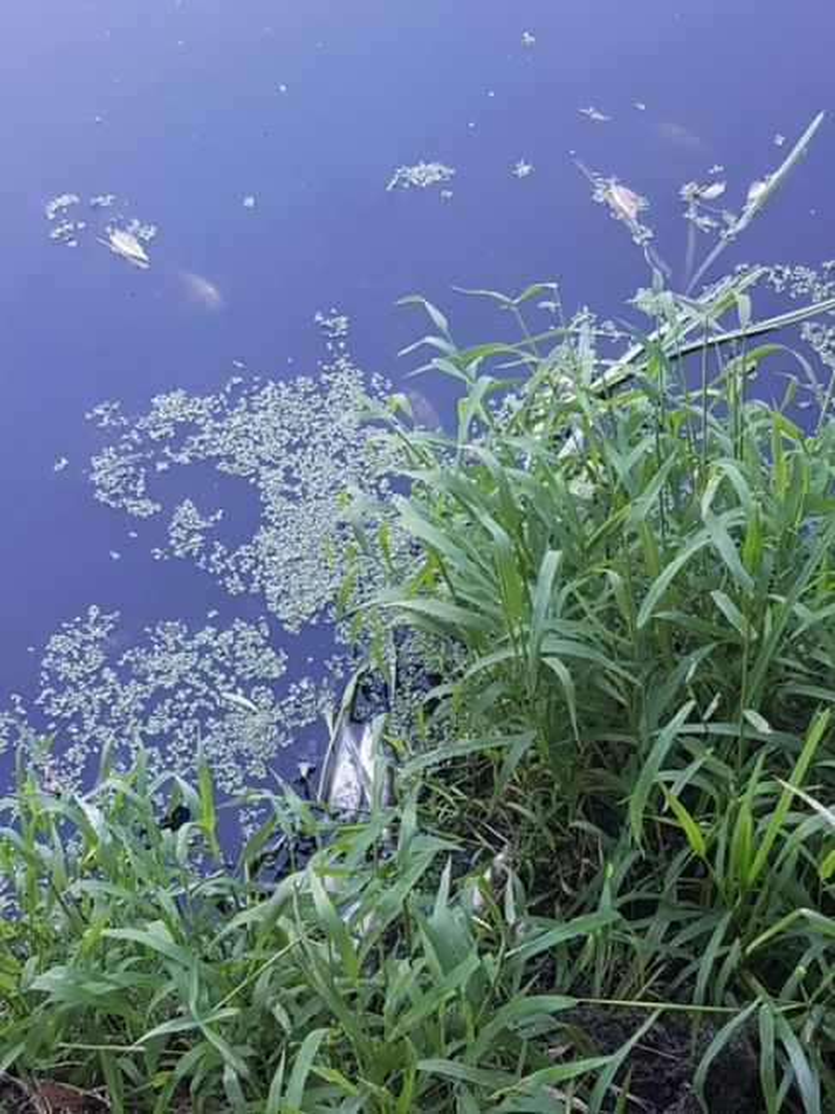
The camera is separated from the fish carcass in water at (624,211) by 3.24 m.
